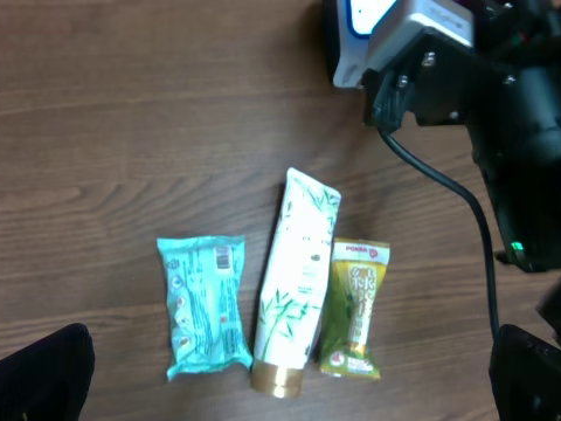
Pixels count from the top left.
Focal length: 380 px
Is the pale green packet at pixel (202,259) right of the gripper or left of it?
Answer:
Left
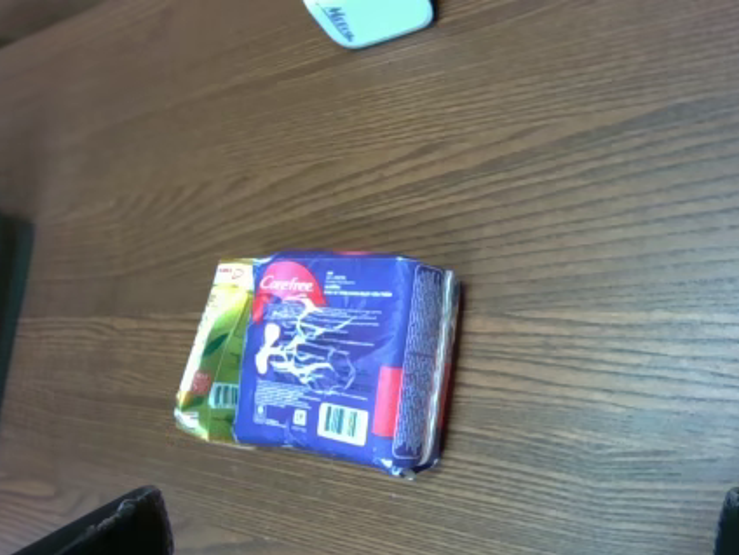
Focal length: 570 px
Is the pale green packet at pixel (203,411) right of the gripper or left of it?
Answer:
Left
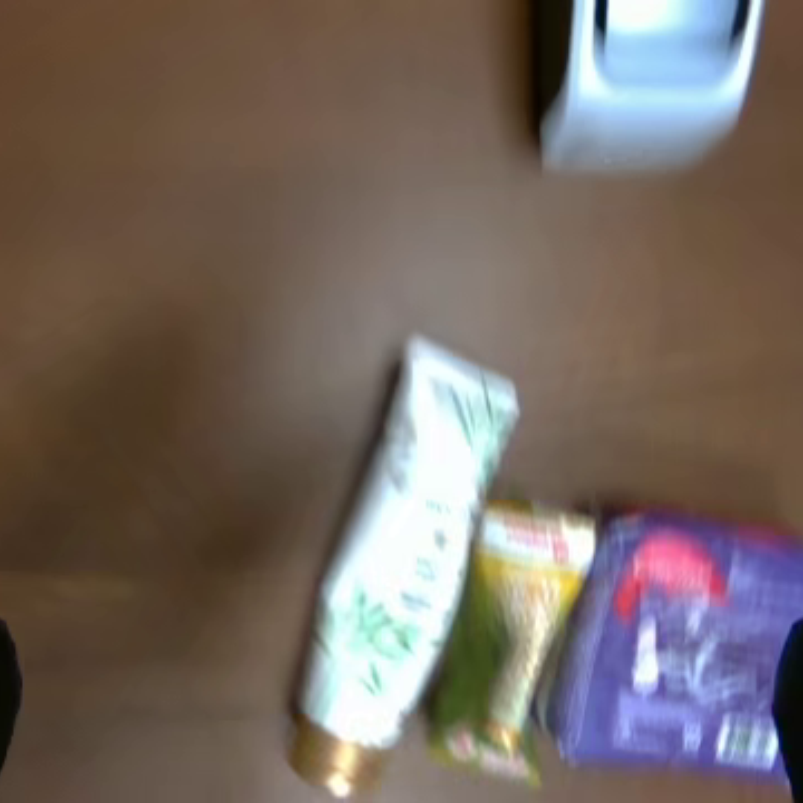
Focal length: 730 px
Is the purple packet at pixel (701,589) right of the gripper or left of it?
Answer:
Right
